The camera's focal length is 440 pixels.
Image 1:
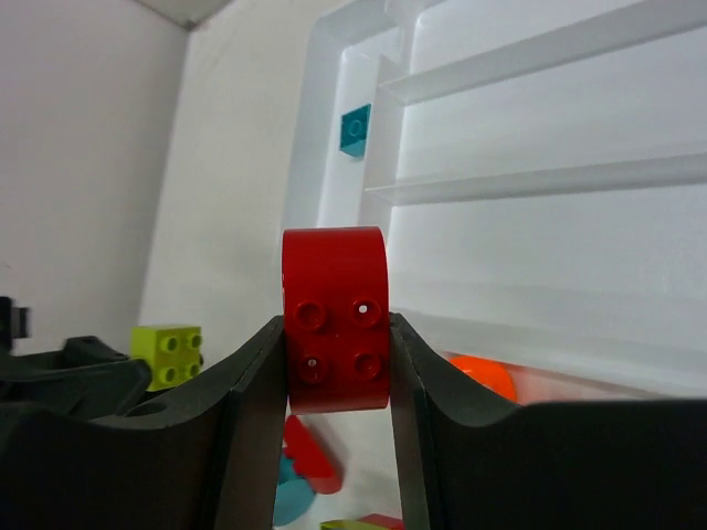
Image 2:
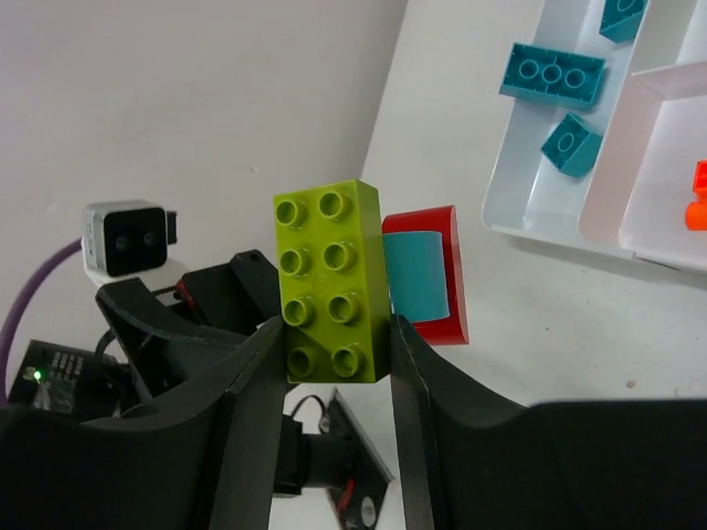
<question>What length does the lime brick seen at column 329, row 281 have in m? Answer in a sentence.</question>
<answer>At its longest, the lime brick seen at column 329, row 281 measures roughly 0.06 m.</answer>
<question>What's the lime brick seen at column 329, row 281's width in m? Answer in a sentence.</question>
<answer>Edge to edge, the lime brick seen at column 329, row 281 spans 0.03 m.</answer>
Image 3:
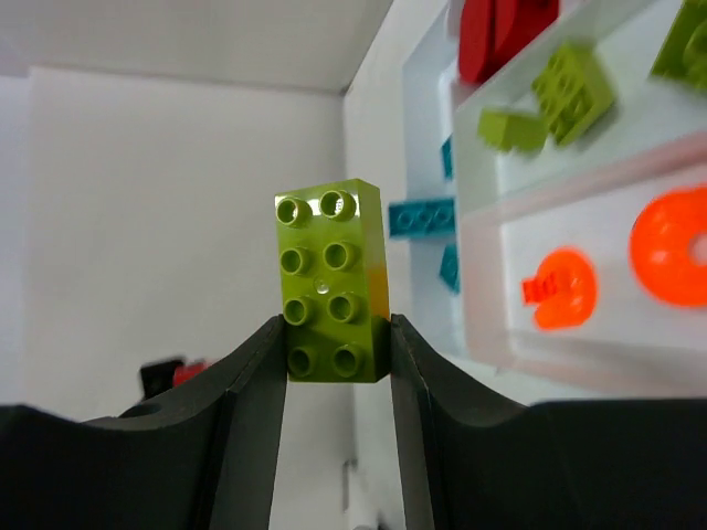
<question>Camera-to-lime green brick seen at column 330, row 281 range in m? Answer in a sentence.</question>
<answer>Relative to the camera, the lime green brick seen at column 330, row 281 sits at a depth of 0.13 m.</answer>
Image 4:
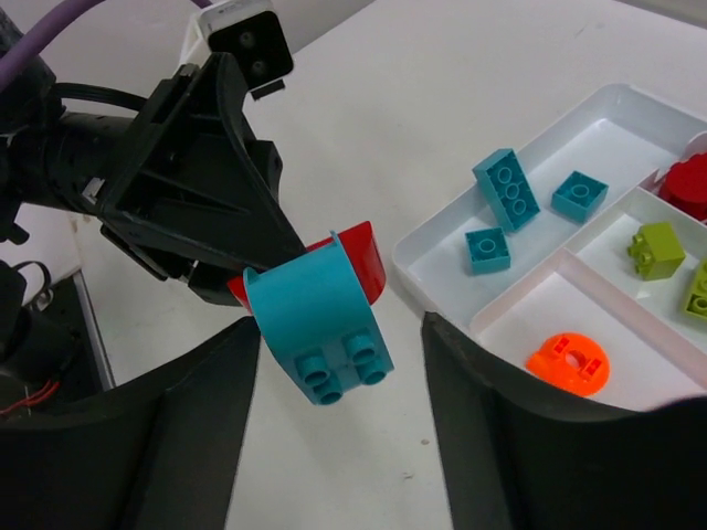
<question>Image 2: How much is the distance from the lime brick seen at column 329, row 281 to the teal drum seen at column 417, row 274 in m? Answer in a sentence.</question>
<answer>The segment joining the lime brick seen at column 329, row 281 and the teal drum seen at column 417, row 274 has a length of 0.04 m.</answer>
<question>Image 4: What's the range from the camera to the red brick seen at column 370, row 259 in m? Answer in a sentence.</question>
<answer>The estimated depth of the red brick seen at column 370, row 259 from the camera is 0.17 m.</answer>
